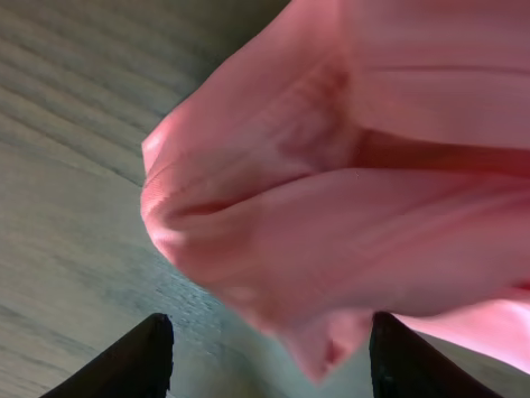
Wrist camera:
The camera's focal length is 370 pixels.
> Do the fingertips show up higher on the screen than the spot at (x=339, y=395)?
yes
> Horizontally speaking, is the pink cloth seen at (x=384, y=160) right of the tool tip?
yes
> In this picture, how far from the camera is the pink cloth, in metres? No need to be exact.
0.09 m
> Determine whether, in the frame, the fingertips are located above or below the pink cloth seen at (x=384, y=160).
below
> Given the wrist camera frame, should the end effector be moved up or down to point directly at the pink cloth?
up
